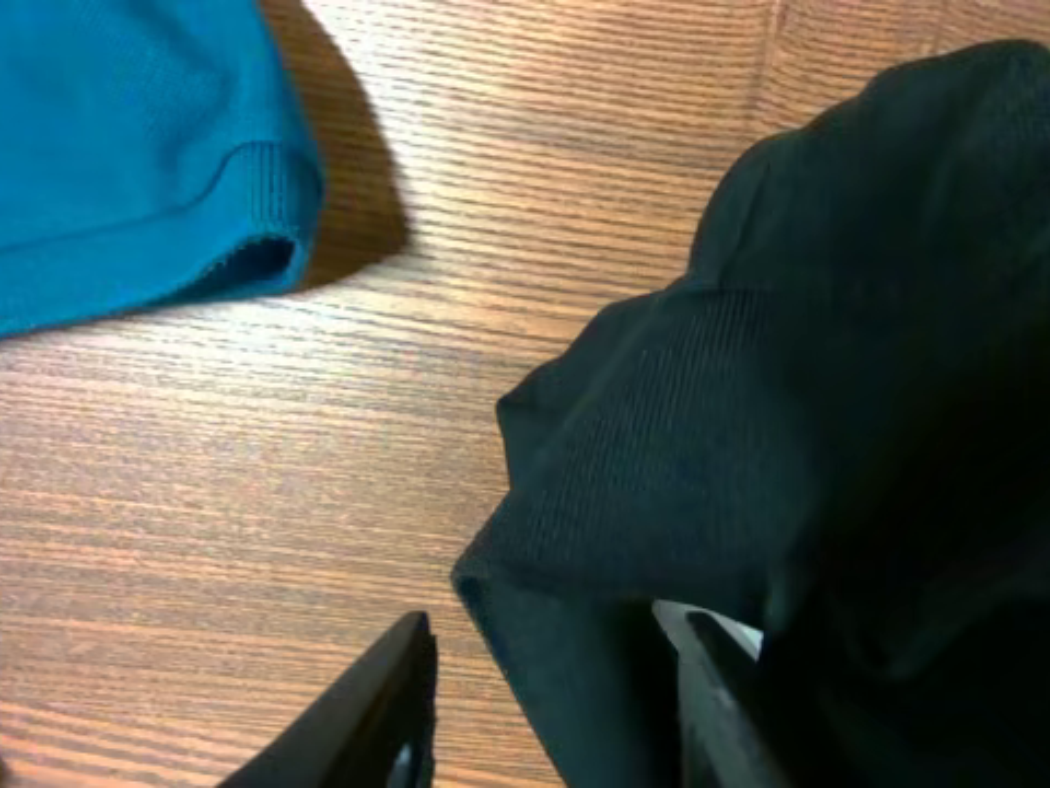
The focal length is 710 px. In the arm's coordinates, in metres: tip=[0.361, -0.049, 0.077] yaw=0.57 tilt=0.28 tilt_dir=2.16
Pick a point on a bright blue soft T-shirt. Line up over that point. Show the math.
Bright blue soft T-shirt: pixel (92, 184)
Going straight down, the gripper lands at: (557, 594)
Error right in the image: about -0.103 m
Error up in the image: about 0.067 m
Image right, in the arm's axes = (cos(yaw), sin(yaw)) = (cos(0.57), sin(0.57)) = (0.842, 0.540)
Image up, in the arm's axes = (-sin(yaw), cos(yaw)) = (-0.540, 0.842)
Move = error right * image right + error up * image up = -0.103 * (0.842, 0.540) + 0.067 * (-0.540, 0.842) = (-0.123, 0.001) m
Target = tip + move = (0.361, -0.049) + (-0.123, 0.001) = (0.238, -0.048) m
Distance to move = sqrt((-0.123)^2 + 0.001^2) = 0.123 m
Lined up to begin with (within 0.02 m)? 0.123 >= 0.02, so no
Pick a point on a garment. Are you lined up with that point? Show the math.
Garment: pixel (784, 502)
Going straight down, the gripper lands at: (557, 594)
Error right in the image: about 0.038 m
Error up in the image: about 0.013 m
Image right, in the arm's axes = (cos(yaw), sin(yaw)) = (cos(0.57), sin(0.57)) = (0.842, 0.540)
Image up, in the arm's axes = (-sin(yaw), cos(yaw)) = (-0.540, 0.842)
Move = error right * image right + error up * image up = 0.038 * (0.842, 0.540) + 0.013 * (-0.540, 0.842) = (0.025, 0.031) m
Target = tip + move = (0.361, -0.049) + (0.025, 0.031) = (0.386, -0.018) m
Distance to move = sqrt(0.025^2 + 0.031^2) = 0.040 m
Lined up (within 0.02 m)? 0.040 >= 0.02, so no
